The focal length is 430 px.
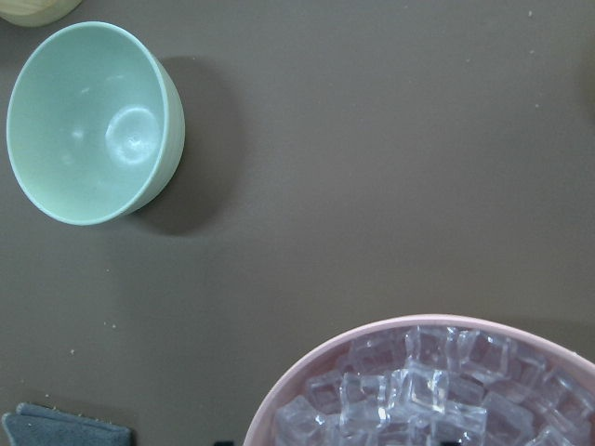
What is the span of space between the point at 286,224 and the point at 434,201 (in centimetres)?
10.1

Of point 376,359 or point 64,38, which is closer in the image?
point 376,359

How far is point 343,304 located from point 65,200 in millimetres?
211

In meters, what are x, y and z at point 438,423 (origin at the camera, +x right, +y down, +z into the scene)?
(0.069, 0.099, 0.211)

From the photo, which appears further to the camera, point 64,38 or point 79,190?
point 79,190

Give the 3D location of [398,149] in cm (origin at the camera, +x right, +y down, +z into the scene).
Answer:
(6.5, -4.7, 28.0)

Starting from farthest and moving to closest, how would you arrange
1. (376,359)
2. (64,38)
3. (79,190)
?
(79,190) > (64,38) > (376,359)

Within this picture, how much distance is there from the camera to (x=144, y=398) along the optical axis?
345mm

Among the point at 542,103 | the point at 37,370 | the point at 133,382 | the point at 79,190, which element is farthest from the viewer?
the point at 37,370

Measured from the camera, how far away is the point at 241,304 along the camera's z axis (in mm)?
317

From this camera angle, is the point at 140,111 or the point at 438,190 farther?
the point at 140,111

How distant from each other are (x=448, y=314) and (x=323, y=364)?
0.335 ft

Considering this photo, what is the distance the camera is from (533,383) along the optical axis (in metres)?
0.206

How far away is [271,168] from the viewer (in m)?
0.307

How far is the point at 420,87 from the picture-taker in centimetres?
27.5

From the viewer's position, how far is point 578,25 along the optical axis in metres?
0.247

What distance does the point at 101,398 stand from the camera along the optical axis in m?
0.358

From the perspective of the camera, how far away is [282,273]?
0.307 meters

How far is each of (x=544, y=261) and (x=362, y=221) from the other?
11.1 centimetres

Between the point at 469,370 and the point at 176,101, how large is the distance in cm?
23.5

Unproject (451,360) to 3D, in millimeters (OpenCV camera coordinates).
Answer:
(73, 67, 206)

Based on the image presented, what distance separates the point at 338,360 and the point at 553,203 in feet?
0.516

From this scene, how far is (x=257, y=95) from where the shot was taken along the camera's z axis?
309 millimetres
